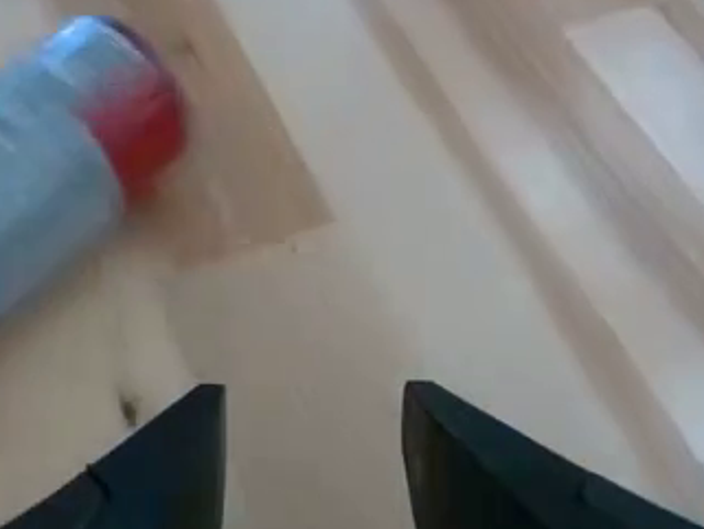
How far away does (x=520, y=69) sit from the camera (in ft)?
0.638

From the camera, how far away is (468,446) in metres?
0.084

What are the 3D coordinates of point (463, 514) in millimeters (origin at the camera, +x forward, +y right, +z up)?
(84, 13, -29)

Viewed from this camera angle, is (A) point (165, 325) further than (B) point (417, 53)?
No

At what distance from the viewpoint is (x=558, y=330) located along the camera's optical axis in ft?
0.511

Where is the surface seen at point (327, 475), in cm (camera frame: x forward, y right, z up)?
(12.9, -0.5, -3.8)

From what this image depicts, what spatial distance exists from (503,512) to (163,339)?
0.080 metres

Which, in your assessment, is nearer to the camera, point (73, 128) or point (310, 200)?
point (73, 128)

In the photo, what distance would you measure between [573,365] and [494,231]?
3.4 cm

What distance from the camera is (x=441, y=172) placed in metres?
0.171

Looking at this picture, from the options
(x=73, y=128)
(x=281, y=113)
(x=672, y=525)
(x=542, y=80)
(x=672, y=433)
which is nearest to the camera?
(x=672, y=525)

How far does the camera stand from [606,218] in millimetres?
174

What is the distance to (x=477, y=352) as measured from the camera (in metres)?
0.149

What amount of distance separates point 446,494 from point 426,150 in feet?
0.331

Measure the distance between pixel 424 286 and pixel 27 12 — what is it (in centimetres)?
11.8

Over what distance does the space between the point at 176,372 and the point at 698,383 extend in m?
0.108

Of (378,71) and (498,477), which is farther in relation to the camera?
(378,71)

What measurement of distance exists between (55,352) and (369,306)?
0.063m

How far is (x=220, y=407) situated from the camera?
0.314 feet

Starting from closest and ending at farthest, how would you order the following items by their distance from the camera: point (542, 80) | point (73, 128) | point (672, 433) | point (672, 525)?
point (672, 525) → point (73, 128) → point (672, 433) → point (542, 80)

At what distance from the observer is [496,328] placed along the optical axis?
0.501 ft

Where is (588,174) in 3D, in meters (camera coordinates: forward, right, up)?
(0.181, 0.056, 0.021)

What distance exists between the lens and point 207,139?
0.161m
